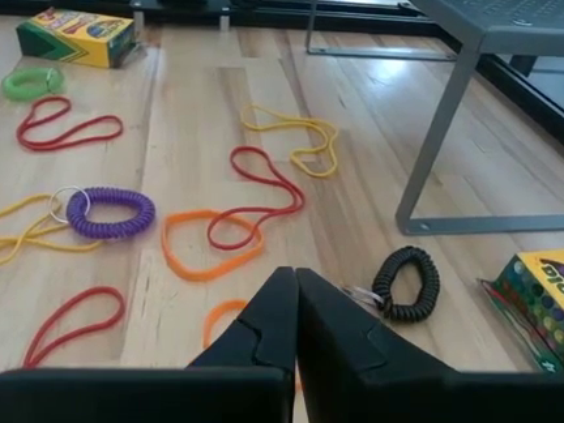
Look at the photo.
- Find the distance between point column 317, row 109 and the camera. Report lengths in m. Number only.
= 0.411
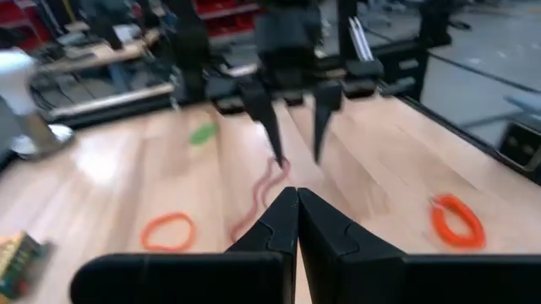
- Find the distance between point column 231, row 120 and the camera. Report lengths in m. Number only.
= 0.524
